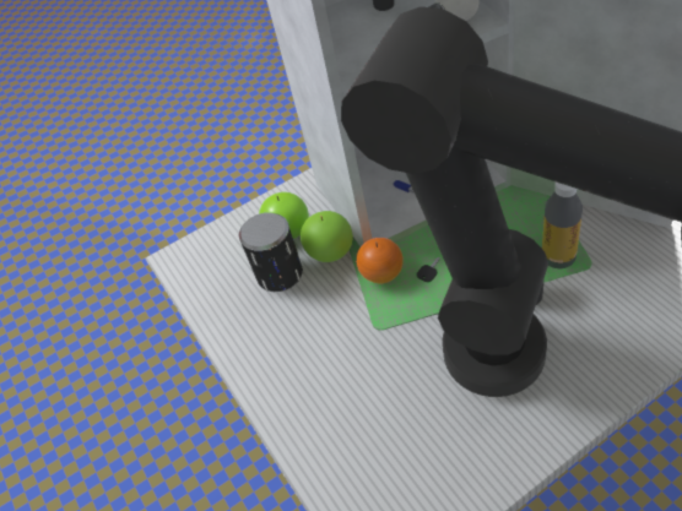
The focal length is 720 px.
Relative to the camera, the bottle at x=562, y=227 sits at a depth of 99cm.
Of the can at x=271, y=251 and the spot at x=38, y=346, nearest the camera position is the can at x=271, y=251.
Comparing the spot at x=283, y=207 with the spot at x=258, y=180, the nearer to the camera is the spot at x=283, y=207.
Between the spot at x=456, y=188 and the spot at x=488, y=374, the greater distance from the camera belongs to the spot at x=488, y=374.
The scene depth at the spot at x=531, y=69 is 99cm.
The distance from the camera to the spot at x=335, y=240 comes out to 109cm.
